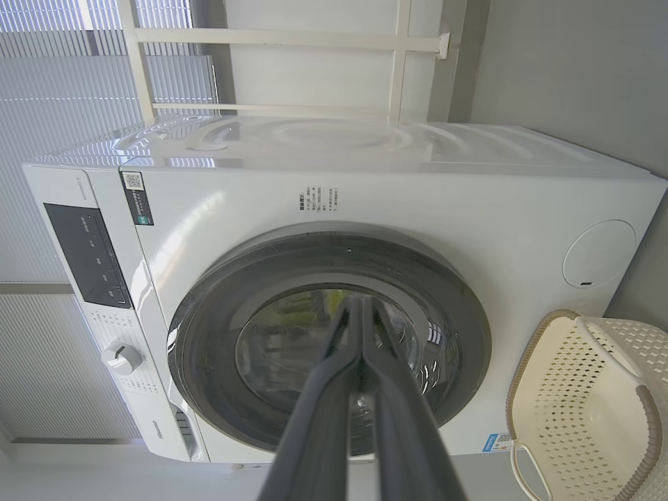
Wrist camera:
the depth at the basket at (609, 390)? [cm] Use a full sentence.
The basket at (609, 390) appears at a camera distance of 51.3 cm.

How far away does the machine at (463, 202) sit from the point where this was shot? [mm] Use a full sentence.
The z-distance from the camera to the machine at (463, 202) is 393 mm.

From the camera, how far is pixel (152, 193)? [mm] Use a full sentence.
The distance from the camera to pixel (152, 193) is 396 mm.

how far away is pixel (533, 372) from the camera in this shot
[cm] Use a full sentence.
Pixel (533, 372) has a depth from the camera of 53.4 cm.

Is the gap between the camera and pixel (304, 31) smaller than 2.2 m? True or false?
true

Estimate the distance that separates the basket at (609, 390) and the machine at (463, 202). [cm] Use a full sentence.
The distance of the basket at (609, 390) from the machine at (463, 202) is about 41.9 cm.

